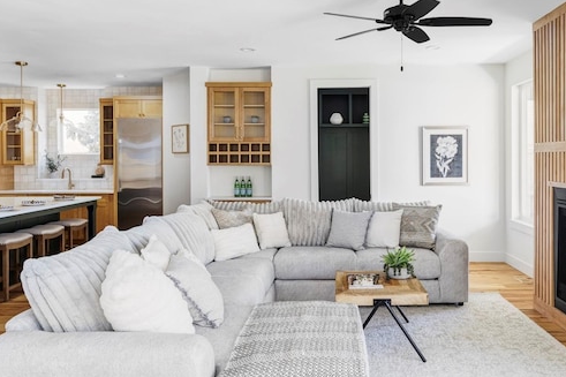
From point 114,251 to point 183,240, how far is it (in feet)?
3.93

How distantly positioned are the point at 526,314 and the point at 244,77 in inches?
175

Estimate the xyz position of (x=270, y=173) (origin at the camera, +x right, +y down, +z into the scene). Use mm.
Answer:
(-170, -213, 6515)

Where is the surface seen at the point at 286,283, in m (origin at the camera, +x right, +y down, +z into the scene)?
(0.04, 0.87, 4.33)

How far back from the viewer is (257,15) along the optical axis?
4.00 meters

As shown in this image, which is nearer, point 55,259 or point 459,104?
point 55,259

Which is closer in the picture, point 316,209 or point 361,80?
point 316,209

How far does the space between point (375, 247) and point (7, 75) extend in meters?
5.91

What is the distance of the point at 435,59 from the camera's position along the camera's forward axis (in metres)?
5.67

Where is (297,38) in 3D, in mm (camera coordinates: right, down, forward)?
(158, -1561, 4766)

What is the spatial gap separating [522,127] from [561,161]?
2.21 m

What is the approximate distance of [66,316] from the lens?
213 cm

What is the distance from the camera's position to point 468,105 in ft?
19.7

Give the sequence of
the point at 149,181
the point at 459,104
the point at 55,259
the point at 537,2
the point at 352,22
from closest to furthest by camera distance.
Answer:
1. the point at 55,259
2. the point at 537,2
3. the point at 352,22
4. the point at 459,104
5. the point at 149,181

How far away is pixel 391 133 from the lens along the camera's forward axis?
6.12 metres

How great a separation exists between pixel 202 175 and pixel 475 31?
3854 mm

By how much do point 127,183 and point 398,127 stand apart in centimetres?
408

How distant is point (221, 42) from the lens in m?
4.93

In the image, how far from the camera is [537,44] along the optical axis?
158 inches

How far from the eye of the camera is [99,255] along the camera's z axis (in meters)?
2.52

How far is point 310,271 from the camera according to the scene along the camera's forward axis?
14.1ft

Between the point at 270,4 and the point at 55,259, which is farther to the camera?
the point at 270,4

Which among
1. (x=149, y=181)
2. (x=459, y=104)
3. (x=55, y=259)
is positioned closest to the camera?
(x=55, y=259)
